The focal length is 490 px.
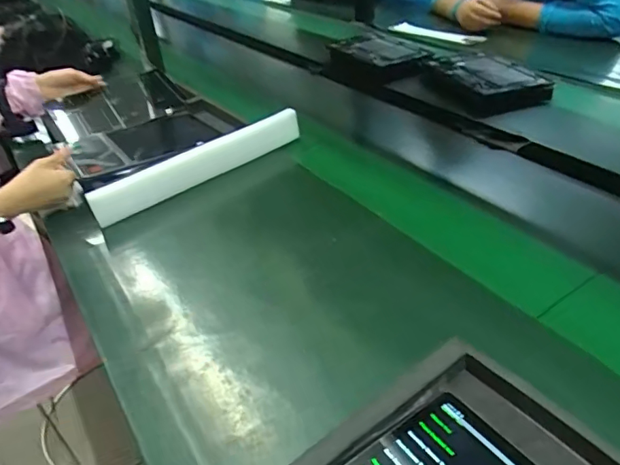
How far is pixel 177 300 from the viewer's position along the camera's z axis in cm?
60.2

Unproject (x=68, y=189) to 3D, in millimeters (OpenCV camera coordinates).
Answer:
(-380, -68, 768)

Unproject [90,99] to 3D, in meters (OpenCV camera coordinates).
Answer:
(-0.453, -0.274, 1.008)

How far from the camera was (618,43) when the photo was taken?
1.298m

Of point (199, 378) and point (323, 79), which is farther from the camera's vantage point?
point (323, 79)

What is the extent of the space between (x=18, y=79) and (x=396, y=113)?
0.788 metres

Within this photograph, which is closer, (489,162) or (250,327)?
(250,327)

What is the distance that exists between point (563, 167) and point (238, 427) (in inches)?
25.84

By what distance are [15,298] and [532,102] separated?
41.08 inches

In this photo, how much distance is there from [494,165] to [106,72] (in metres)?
1.002

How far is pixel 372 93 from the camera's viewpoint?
1129 millimetres

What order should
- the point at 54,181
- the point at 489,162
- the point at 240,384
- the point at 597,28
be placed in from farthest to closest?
1. the point at 597,28
2. the point at 489,162
3. the point at 54,181
4. the point at 240,384

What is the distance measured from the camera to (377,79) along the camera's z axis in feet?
3.682

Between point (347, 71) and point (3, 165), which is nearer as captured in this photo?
point (3, 165)

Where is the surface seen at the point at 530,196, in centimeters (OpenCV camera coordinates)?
(48.9, -7.9, 108.3)

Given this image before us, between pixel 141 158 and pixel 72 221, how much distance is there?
152 mm

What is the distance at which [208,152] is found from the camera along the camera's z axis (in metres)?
0.801

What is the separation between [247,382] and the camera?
48.9 centimetres

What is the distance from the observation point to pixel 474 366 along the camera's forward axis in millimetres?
451

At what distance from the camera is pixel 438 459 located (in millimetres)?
385

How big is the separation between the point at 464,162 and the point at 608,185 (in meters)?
0.400

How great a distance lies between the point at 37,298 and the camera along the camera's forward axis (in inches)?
34.64

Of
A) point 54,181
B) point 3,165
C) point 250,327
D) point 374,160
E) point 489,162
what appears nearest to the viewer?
point 250,327
